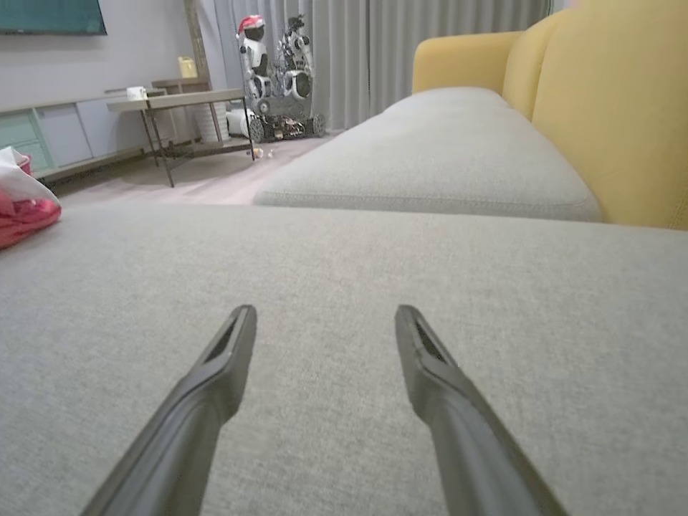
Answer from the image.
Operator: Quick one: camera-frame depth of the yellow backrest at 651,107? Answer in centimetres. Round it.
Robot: 47 centimetres.
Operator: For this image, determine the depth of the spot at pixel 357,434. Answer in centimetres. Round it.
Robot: 13 centimetres.
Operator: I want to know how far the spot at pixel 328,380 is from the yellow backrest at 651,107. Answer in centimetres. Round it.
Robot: 56 centimetres.
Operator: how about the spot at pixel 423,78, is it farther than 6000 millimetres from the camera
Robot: No.
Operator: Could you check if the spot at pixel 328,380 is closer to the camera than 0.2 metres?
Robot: Yes.
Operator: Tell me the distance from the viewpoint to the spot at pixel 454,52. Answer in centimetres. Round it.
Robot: 246 centimetres.
